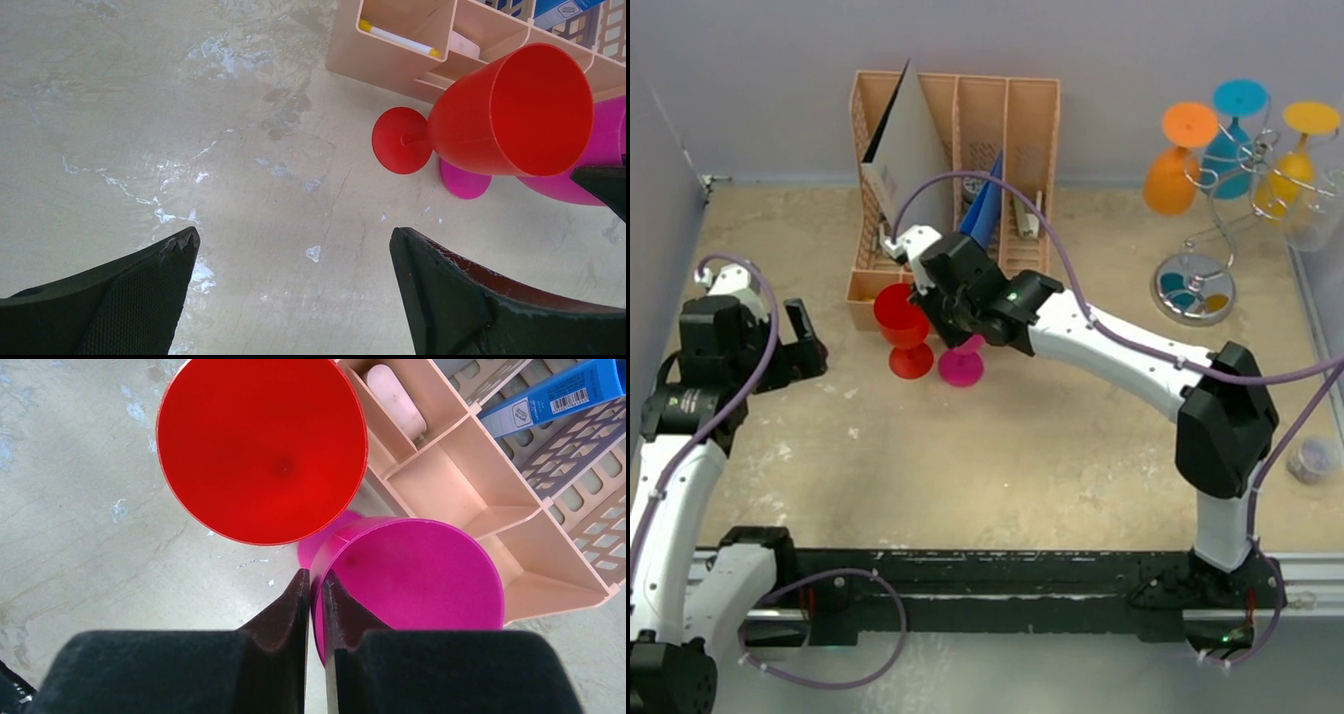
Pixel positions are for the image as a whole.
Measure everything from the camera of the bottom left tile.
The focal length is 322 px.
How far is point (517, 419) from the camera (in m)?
0.190
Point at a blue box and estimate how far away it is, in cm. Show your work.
Location: (550, 396)
Opposite edges: (548, 379), (561, 417)
Apparent span = sqrt((561 - 548)**2 + (417 - 379)**2) = 40 px
Actual span ~ 2.1 cm
Distance from the camera = focal length * actual span / apparent span = 322 * 2.1 / 40 = 16.9 cm
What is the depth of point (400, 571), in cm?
17.7
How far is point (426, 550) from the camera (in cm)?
15.9
